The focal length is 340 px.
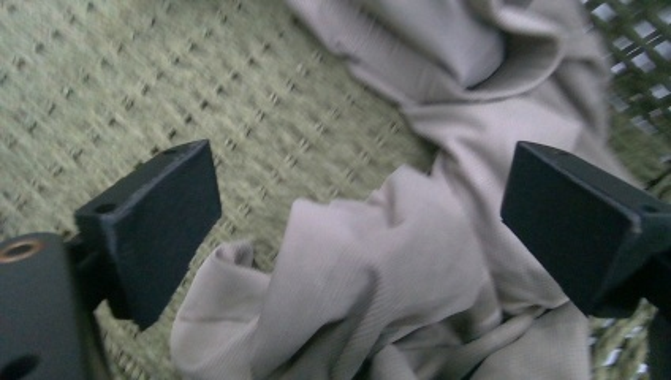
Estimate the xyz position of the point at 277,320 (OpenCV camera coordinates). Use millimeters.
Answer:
(-16, 37, 97)

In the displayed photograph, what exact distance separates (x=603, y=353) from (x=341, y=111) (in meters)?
0.170

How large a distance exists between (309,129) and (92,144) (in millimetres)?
101

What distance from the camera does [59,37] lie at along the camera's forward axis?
16.4 cm

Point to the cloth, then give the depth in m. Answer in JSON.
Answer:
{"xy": [372, 268], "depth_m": 0.090}

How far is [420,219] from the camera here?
0.101 m

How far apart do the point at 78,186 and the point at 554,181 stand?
0.604ft

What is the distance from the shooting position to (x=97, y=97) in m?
0.161

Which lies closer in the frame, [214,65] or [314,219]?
[314,219]

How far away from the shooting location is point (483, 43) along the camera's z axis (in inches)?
4.81

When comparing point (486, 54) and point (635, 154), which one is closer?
point (486, 54)

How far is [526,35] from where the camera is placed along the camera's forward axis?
120 mm

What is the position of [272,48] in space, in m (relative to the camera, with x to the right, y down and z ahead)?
(-0.031, -0.070, 0.169)

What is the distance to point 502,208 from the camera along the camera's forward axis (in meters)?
0.097

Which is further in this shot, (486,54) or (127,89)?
(127,89)

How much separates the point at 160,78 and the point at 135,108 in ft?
0.061

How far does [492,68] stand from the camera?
13.2 centimetres

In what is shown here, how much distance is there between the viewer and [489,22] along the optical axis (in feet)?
0.379
